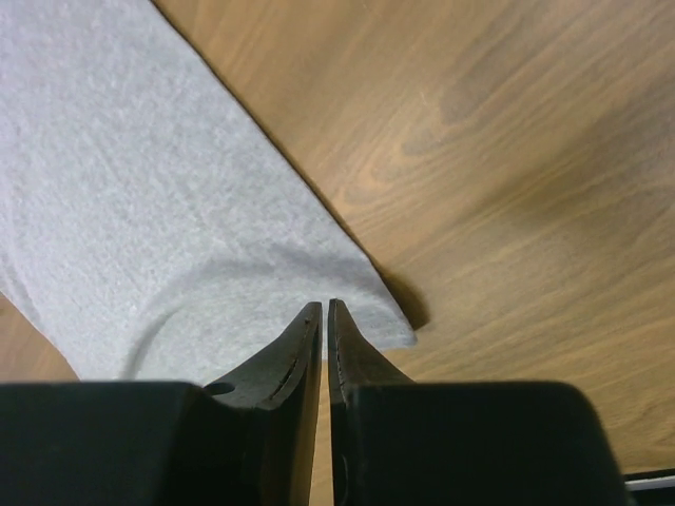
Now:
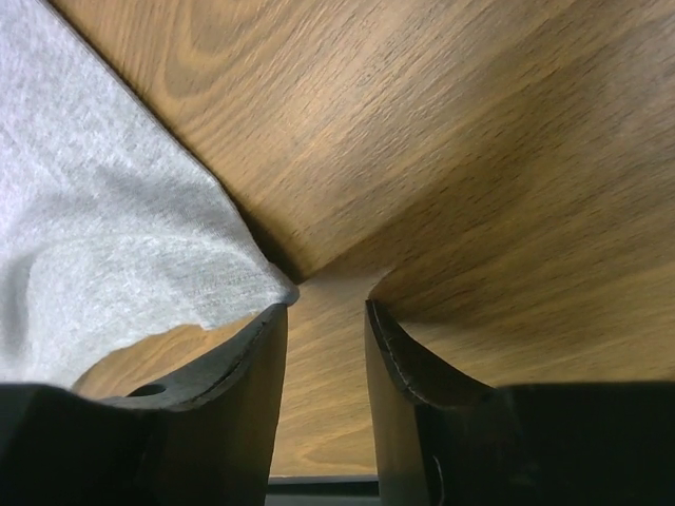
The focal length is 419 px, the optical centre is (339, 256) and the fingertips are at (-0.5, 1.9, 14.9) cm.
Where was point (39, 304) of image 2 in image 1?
[163, 347]
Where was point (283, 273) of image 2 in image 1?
[408, 322]
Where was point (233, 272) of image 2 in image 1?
[375, 319]
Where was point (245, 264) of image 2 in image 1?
[385, 313]
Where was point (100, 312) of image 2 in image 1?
[235, 352]
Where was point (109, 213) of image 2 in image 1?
[284, 275]
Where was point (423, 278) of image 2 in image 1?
[511, 326]
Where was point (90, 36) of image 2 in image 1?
[296, 165]
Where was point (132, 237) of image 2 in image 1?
[283, 294]
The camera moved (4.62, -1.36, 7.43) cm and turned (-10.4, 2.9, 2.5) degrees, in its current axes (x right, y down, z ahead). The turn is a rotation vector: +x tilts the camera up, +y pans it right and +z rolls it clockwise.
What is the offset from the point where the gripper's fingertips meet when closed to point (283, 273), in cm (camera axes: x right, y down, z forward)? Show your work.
Match in image 1: (408, 322)
Lens distortion: small
Without the rotation = (408, 322) rotated by (10.4, -2.9, -2.5) degrees = (387, 243)
Disparity in x = 387 - 283 = 104 px
Pixels from centre = 387 - 339 = 48 px
Depth = (focal length * move right - pixels from centre * move ahead) / disparity = (419 * 4.62 - 48 * 7.43) / 104 = (1935.78 - 356.64) / 104 = 1579.14 / 104 = 15.2 cm
Right of the camera = (x - centre x) * depth / focal length = (283 - 339) * 15.2 / 419 = -2.0 cm
Down from the camera = (y - centre y) * depth / focal length = (273 - 256) * 15.2 / 419 = 0.6 cm
Offset = (right, down, depth) - fingertips = (-2.0, 0.6, 15.2) - (-0.5, 1.9, 14.9) = (-1.5, -1.3, 0.3) cm
Between the fingers? maybe
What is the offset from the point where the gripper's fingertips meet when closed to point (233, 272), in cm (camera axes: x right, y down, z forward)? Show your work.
Match in image 1: (375, 319)
Lens distortion: small
Without the rotation = (375, 319) rotated by (10.4, -2.9, -2.5) degrees = (354, 241)
Disparity in x = 354 - 233 = 121 px
Pixels from centre = 354 - 339 = 15 px
Depth = (focal length * move right - pixels from centre * move ahead) / disparity = (419 * 4.62 - 15 * 7.43) / 121 = (1935.78 - 111.45) / 121 = 1824.33 / 121 = 15.1 cm
Right of the camera = (x - centre x) * depth / focal length = (233 - 339) * 15.1 / 419 = -3.8 cm
Down from the camera = (y - centre y) * depth / focal length = (272 - 256) * 15.1 / 419 = 0.6 cm
Offset = (right, down, depth) - fingertips = (-3.8, 0.6, 15.1) - (-0.5, 1.9, 14.9) = (-3.3, -1.3, 0.2) cm
Between the fingers? maybe
